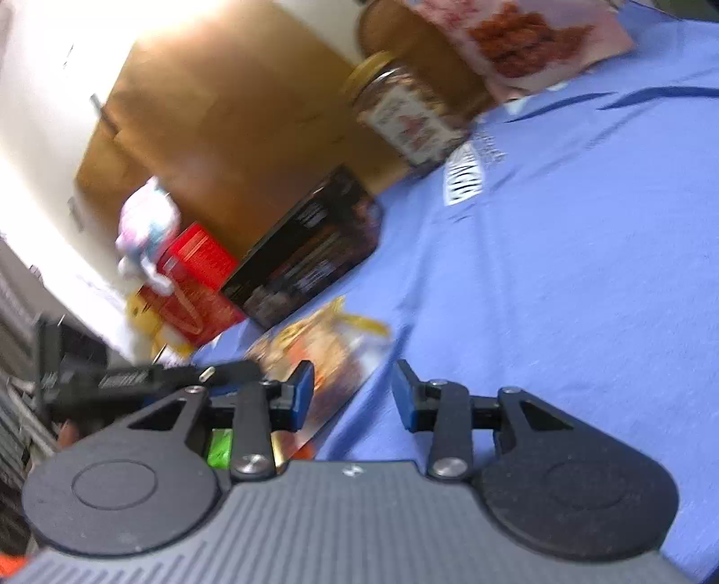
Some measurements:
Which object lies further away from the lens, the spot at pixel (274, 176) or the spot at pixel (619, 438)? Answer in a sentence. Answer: Seen from the camera, of the spot at pixel (274, 176) and the spot at pixel (619, 438) the further one is the spot at pixel (274, 176).
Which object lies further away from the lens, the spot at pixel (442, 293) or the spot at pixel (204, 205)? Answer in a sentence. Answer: Seen from the camera, of the spot at pixel (442, 293) and the spot at pixel (204, 205) the further one is the spot at pixel (204, 205).
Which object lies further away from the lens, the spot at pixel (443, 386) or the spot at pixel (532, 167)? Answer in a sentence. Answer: Seen from the camera, of the spot at pixel (443, 386) and the spot at pixel (532, 167) the further one is the spot at pixel (532, 167).
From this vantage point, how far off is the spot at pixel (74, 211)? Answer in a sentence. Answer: The distance between the lens and the spot at pixel (74, 211) is 66 centimetres.
